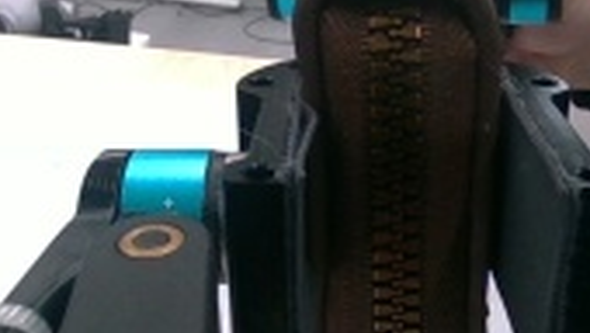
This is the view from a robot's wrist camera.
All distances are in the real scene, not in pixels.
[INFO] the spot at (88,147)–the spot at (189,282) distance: 37.3 centimeters
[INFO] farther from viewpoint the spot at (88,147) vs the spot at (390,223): the spot at (88,147)
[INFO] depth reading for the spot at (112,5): 261.1 centimeters
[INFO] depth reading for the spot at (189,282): 6.7 centimeters
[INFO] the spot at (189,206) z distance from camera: 9.1 centimeters
